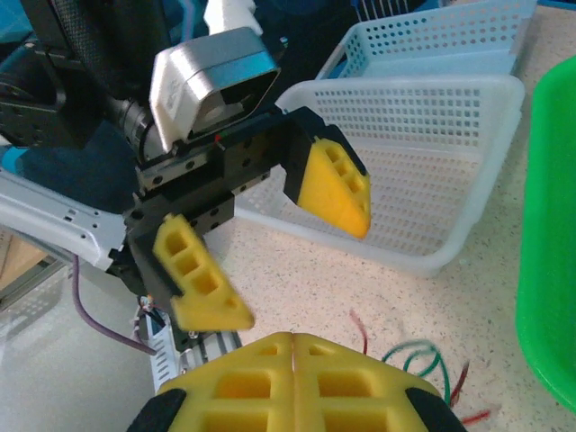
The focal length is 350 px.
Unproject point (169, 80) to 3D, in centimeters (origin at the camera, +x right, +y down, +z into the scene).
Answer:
(-5.2, -6.1, 15.3)

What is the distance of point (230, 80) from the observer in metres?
0.141

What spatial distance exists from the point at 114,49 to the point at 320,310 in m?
0.353

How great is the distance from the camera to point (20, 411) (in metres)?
0.576

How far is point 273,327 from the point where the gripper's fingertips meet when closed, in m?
0.381

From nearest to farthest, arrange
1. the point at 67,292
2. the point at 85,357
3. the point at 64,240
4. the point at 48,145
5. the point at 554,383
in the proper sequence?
1. the point at 554,383
2. the point at 48,145
3. the point at 64,240
4. the point at 85,357
5. the point at 67,292

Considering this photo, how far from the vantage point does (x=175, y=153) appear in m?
0.192

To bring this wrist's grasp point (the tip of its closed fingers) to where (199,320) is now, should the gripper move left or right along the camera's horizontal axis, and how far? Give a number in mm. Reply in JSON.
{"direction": "left", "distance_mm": 42}

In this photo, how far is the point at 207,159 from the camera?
201 millimetres

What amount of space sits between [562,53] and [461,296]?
1.345 ft

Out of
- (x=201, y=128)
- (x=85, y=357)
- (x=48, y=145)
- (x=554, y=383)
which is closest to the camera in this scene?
(x=201, y=128)

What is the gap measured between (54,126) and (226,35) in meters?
0.158

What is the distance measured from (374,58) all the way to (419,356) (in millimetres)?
564

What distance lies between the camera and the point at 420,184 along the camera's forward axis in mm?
479

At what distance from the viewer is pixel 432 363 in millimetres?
353

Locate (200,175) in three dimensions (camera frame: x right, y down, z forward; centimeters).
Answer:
(-5.2, -2.5, 20.4)

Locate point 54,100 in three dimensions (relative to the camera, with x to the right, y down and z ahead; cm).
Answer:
(-15.2, -7.7, 22.5)

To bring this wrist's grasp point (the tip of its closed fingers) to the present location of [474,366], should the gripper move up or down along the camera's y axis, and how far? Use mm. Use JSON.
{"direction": "down", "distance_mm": 107}

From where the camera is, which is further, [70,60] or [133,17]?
[70,60]

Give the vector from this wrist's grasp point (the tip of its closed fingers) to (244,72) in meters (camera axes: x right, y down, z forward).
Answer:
(-0.020, -0.095, 0.051)

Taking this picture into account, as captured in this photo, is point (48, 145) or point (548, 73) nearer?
point (48, 145)

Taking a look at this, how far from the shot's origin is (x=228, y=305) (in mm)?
163

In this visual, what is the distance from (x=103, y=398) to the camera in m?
0.515

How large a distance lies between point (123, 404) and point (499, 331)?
1.603ft

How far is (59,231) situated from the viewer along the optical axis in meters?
0.414

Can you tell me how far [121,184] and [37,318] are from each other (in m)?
0.321
